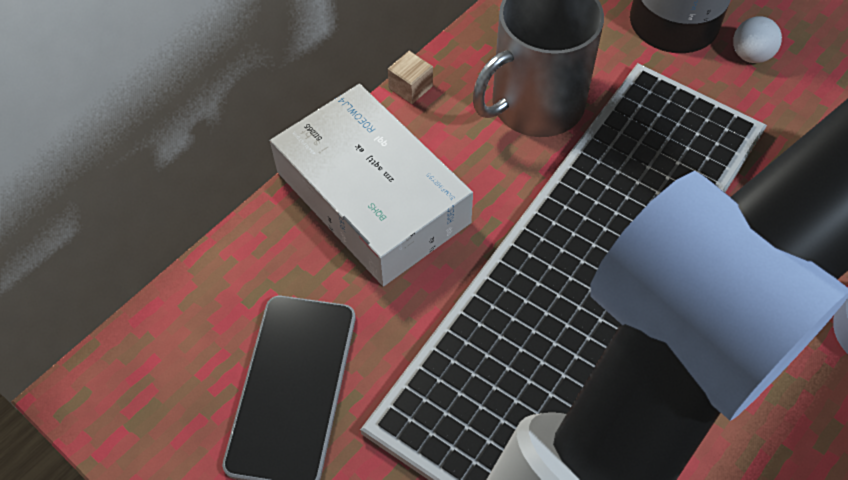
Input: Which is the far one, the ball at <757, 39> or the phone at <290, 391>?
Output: the ball
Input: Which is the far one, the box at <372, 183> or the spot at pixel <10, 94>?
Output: the spot at pixel <10, 94>
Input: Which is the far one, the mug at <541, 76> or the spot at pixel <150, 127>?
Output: the spot at pixel <150, 127>
